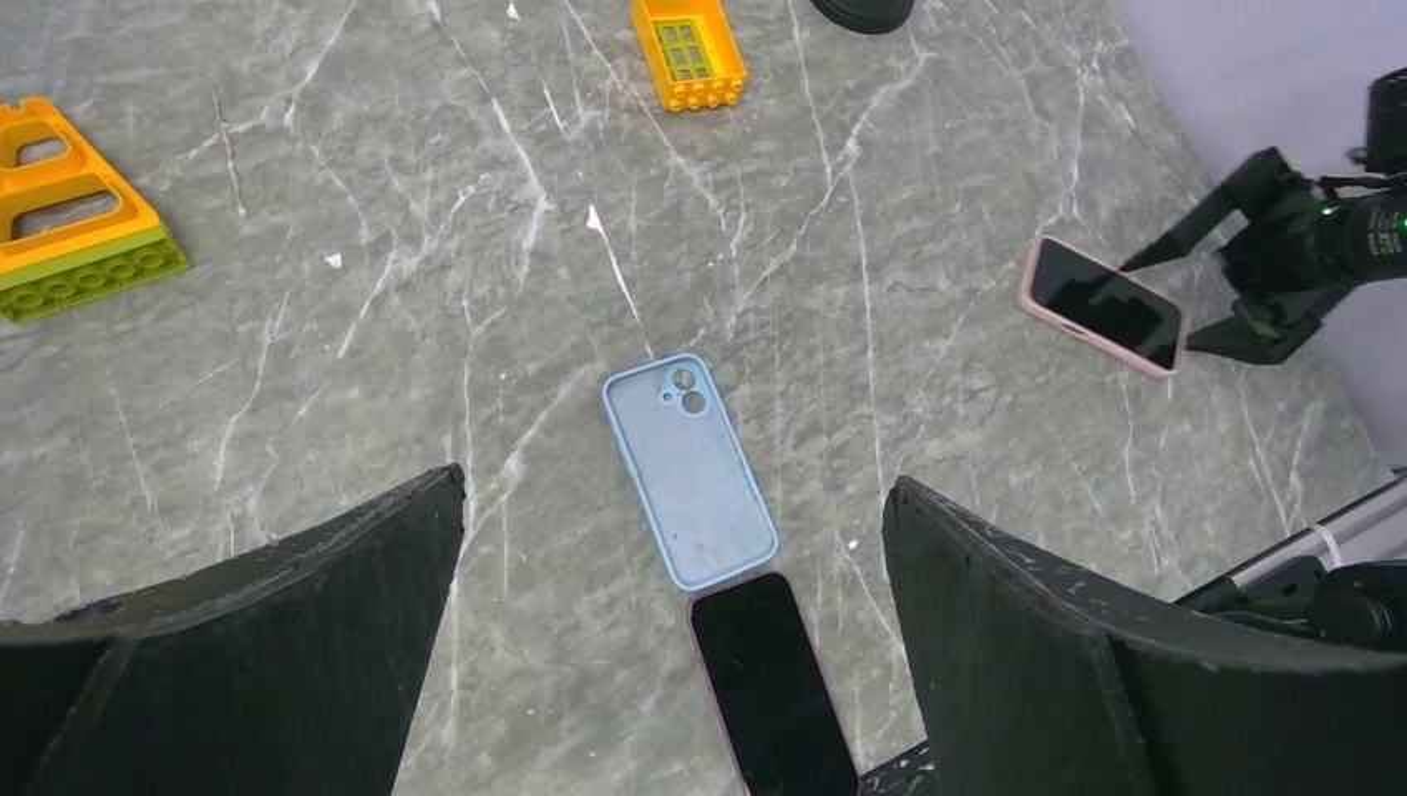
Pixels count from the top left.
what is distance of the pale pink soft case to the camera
602 millimeters

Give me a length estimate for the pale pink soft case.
156 millimeters

